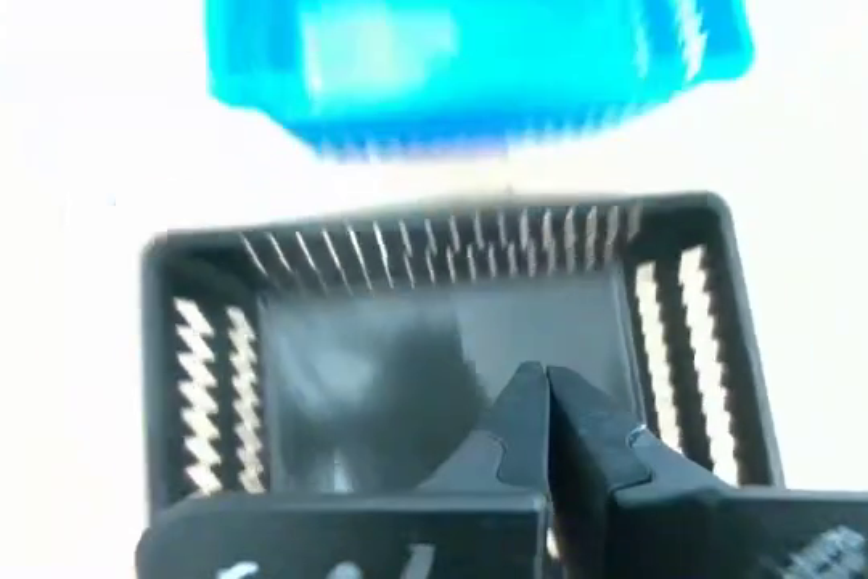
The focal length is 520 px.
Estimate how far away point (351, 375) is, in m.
0.174
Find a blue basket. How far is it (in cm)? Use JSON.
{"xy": [384, 74], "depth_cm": 19.0}
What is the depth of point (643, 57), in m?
0.204
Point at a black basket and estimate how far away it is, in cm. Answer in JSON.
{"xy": [343, 330], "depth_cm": 17.5}
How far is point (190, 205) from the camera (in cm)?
17.5
